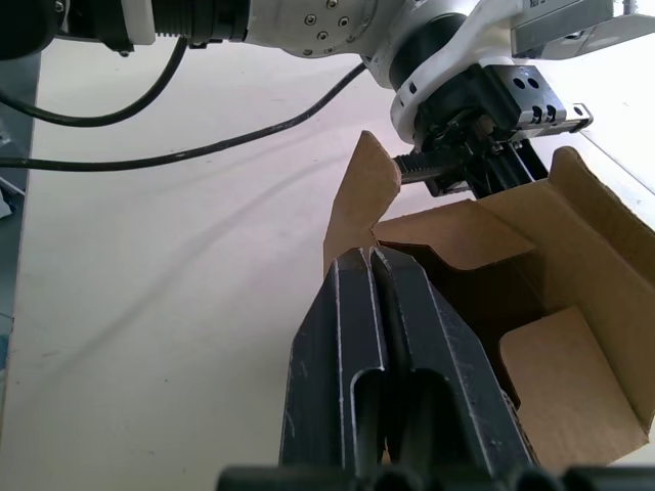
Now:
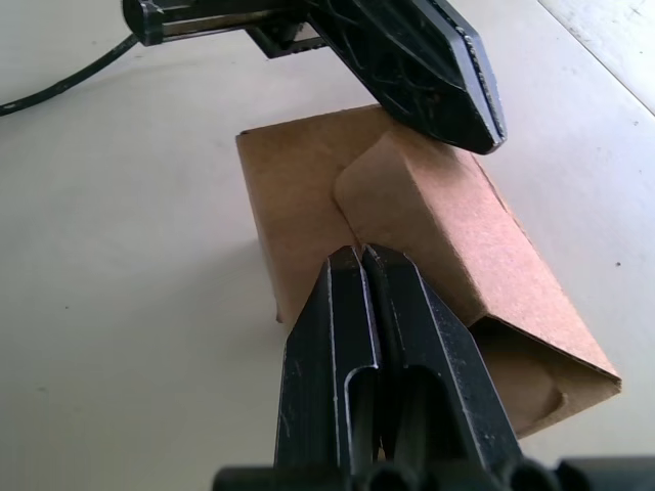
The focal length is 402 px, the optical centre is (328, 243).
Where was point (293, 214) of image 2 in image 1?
hidden
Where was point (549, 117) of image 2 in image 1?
hidden
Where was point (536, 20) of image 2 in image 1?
hidden
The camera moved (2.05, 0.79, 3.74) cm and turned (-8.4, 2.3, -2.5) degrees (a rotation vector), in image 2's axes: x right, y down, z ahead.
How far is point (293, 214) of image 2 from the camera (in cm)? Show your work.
In image 1: hidden, so can't triangulate
Depth ≈ 11.4 cm
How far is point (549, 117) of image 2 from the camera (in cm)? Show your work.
In image 1: hidden, so can't triangulate
Depth ≈ 20.3 cm
